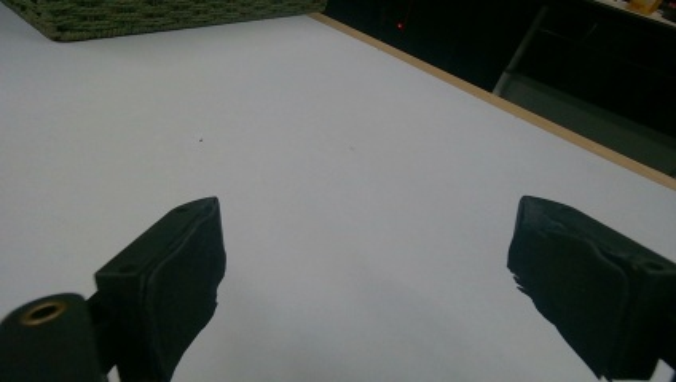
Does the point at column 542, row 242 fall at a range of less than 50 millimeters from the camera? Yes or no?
no
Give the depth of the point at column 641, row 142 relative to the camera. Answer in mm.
approximately 1344 millimeters
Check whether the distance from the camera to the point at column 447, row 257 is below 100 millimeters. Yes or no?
no
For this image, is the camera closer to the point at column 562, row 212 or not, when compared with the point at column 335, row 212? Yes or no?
yes
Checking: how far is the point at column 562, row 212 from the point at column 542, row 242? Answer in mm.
approximately 9 millimeters
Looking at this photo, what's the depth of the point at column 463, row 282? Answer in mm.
approximately 201 millimeters
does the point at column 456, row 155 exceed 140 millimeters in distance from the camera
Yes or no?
yes
